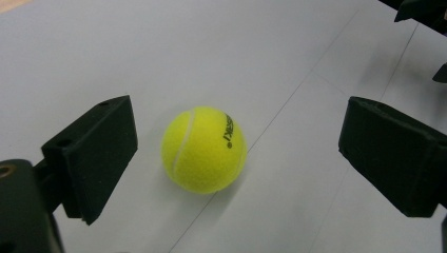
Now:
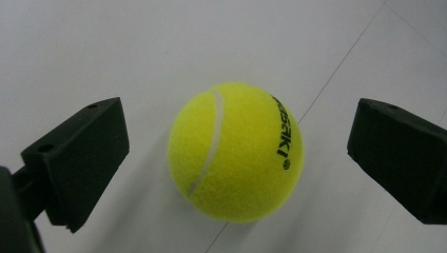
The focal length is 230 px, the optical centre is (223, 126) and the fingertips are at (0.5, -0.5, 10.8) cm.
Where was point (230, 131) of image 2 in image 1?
[196, 125]
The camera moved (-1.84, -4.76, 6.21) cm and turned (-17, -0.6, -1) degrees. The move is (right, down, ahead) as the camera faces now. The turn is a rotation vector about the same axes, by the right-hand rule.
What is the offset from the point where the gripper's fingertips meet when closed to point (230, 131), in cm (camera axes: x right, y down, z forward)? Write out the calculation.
Match in image 1: (196, 125)
Lens distortion: small
With the camera's turn undone = (196, 125) rotated by (17, 0.6, 1) degrees = (198, 54)
Parallax in y = 54 − 131 = -77 px
Pixels from centre = 54 − 126 = -72 px
Depth = (focal length × move down − pixels from centre × move ahead) ÷ parallax = (230 × (-4.76) − (-72) × 6.21) ÷ (-77) = (-1094.8 − (-447.12)) ÷ (-77) = -647.68 ÷ (-77) = 8.4 cm
Right of the camera = (x − centre x) × depth ÷ focal length = (230 − 223) × 8.4 ÷ 230 = 0.3 cm
Down from the camera = (y − centre y) × depth ÷ focal length = (131 − 126) × 8.4 ÷ 230 = 0.2 cm
Offset = (right, down, depth) − fingertips = (0.3, 0.2, 8.4) − (0.5, -0.5, 10.8) = (-0.2, 0.7, -2.4) cm
If I closed now, would that point be between the fingertips? maybe
